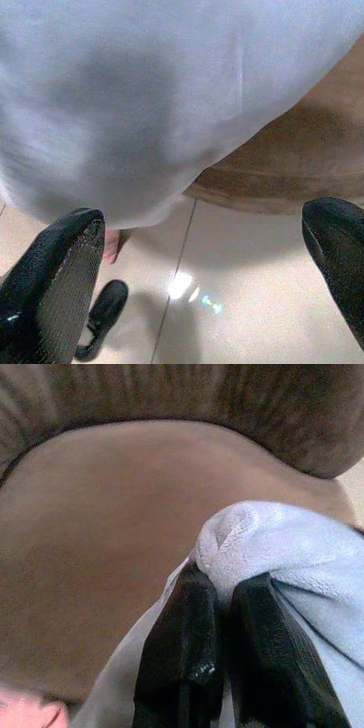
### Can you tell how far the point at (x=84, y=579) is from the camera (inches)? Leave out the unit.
16.6

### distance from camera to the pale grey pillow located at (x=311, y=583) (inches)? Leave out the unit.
3.6

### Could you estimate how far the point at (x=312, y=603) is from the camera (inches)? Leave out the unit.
3.6

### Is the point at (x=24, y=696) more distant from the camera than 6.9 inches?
Yes.

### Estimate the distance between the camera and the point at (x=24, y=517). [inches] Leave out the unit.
18.5

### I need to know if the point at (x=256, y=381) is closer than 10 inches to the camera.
No.

